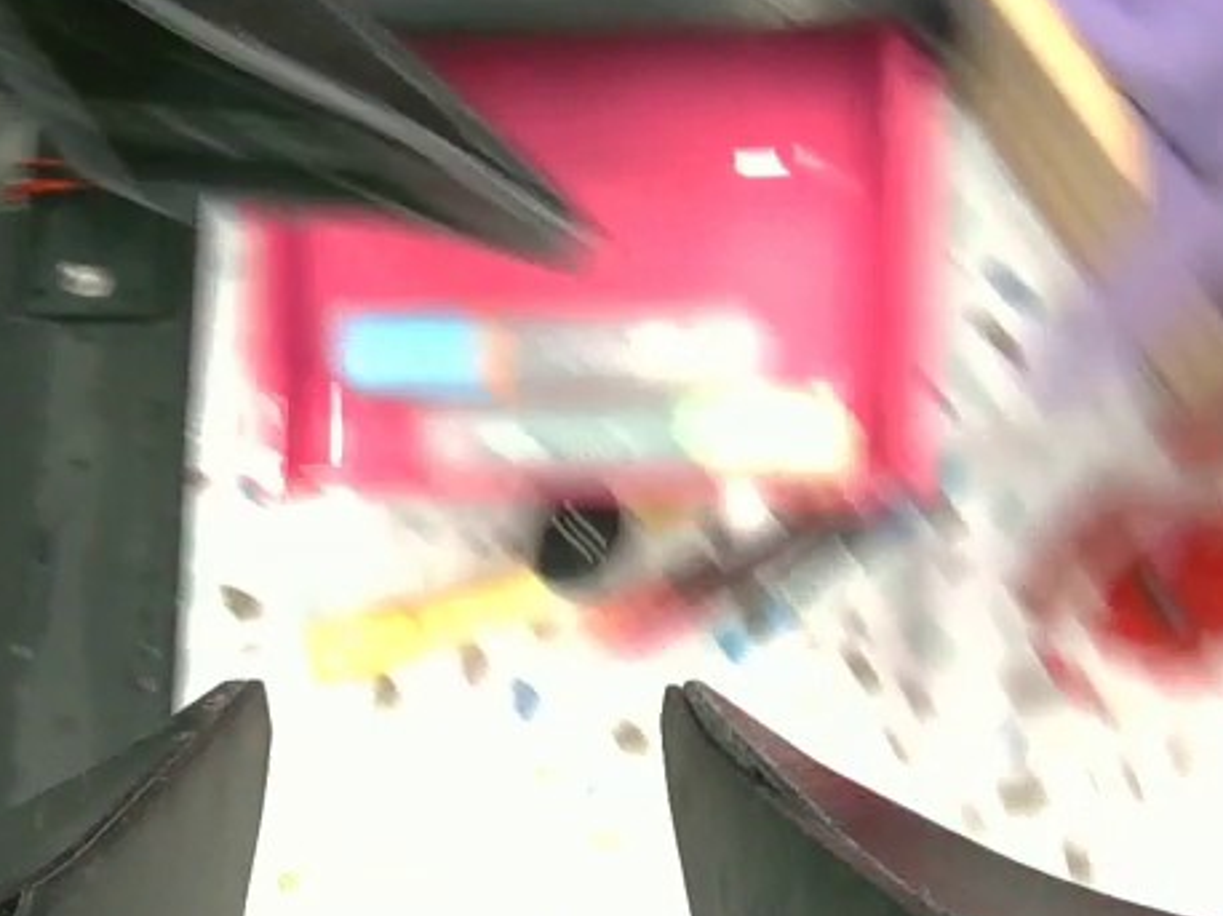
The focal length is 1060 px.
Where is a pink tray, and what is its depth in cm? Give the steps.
Pixel: (759, 174)
Edges: (253, 269), (934, 259)
Size in the image = sqrt((934 - 253)^2 + (269 - 259)^2) = 681 px
Physical size ≈ 17.6 cm
Distance from the camera = focal length * physical size / size in the image = 1060 * 17.6 / 681 = 27.4 cm
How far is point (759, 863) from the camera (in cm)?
10.2
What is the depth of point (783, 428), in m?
0.281
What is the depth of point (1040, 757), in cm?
38.8
